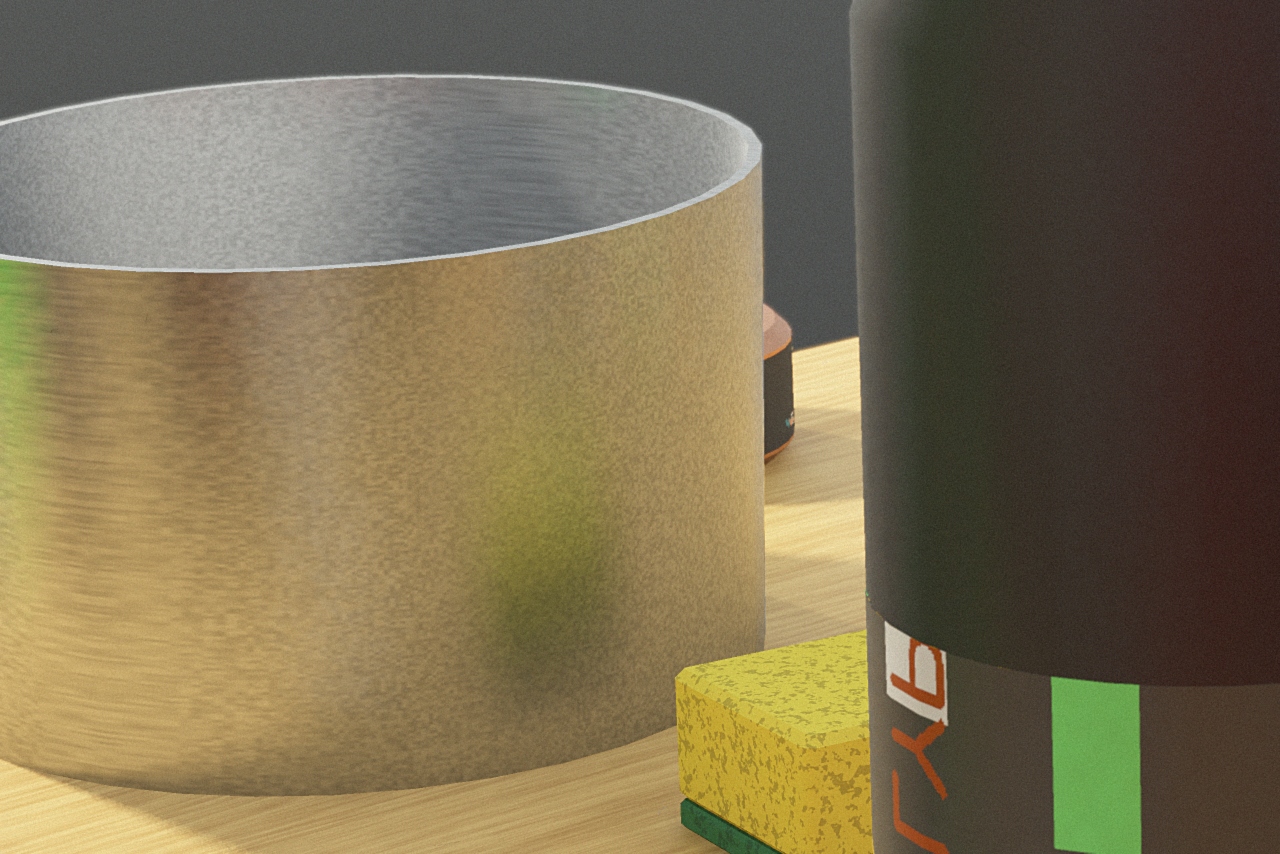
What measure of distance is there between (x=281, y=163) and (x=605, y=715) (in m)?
0.206

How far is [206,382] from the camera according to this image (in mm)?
1013

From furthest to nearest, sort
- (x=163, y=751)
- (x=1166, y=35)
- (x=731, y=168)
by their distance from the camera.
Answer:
(x=731, y=168), (x=163, y=751), (x=1166, y=35)

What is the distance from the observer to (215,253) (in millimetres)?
1198

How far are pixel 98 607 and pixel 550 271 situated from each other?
0.120 metres

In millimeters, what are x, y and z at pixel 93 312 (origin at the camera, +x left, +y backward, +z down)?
(113, -1016, -24)

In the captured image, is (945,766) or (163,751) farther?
(163,751)

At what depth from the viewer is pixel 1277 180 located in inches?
23.12

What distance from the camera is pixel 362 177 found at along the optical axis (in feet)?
3.934

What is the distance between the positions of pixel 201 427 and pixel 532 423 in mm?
69

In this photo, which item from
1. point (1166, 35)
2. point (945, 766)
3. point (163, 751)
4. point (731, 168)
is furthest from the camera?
point (731, 168)

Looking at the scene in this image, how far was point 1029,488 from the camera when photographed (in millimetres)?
605

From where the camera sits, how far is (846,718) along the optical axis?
3.173 feet

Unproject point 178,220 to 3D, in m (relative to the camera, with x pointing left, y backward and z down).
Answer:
(0.112, -1.192, -0.050)

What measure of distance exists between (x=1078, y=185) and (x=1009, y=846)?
0.286 ft

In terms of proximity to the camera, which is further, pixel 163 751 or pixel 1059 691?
pixel 163 751

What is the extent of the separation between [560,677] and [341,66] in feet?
13.410

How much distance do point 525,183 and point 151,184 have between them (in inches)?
3.56

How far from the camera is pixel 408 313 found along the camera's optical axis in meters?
1.010

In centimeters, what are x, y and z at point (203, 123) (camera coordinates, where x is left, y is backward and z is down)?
(10.6, -119.0, -7.4)

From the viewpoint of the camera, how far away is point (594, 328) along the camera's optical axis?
1.031 meters

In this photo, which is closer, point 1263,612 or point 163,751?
point 1263,612

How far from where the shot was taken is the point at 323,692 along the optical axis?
103.1cm
